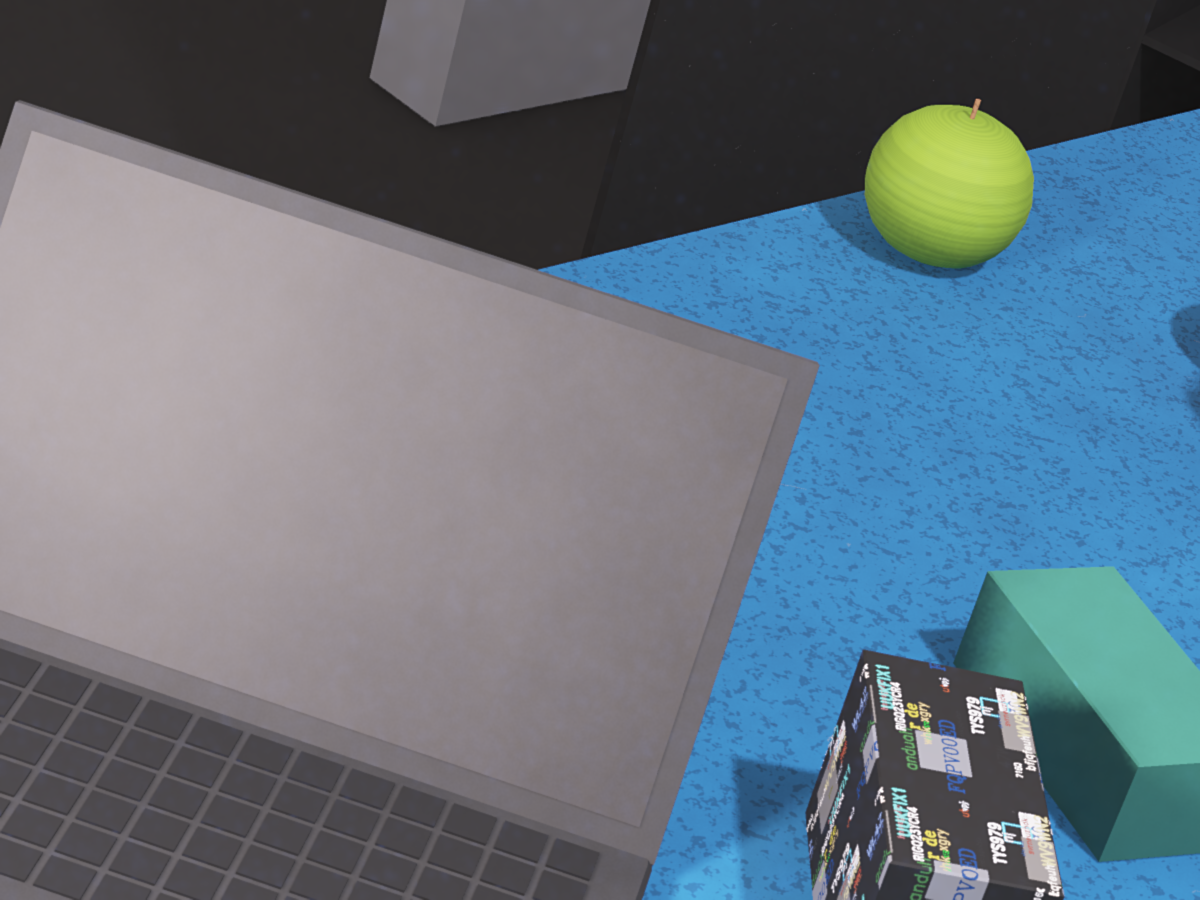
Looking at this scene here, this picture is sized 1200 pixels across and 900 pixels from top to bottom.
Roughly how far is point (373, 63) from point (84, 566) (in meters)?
2.52

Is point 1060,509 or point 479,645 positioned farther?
point 1060,509

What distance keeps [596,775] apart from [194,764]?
0.14 metres

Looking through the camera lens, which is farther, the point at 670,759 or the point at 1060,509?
the point at 1060,509

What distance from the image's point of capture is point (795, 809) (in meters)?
1.18

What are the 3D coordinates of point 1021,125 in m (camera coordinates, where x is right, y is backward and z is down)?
(0.317, -2.377, -0.244)

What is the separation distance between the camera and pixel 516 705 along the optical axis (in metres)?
1.11

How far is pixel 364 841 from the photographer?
42.55 inches

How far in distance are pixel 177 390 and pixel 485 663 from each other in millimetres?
146

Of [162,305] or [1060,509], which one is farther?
[1060,509]

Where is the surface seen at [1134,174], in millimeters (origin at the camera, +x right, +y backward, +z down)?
(294, -1736, -151)

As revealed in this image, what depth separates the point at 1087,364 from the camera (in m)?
1.53

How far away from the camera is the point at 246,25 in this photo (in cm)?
365.8

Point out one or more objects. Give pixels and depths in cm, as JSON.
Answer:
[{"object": "block", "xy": [1098, 704], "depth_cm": 119.5}]

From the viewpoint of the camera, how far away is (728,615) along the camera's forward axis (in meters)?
1.11

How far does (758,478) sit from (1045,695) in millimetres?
185

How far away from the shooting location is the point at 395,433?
111.6 centimetres

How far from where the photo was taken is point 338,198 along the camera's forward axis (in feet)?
11.02
